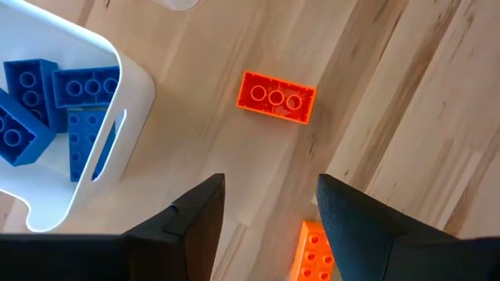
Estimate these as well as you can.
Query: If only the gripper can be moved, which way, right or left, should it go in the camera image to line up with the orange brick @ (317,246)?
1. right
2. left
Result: 1
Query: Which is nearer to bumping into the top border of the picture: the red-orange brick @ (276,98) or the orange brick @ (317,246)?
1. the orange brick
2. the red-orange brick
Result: 2
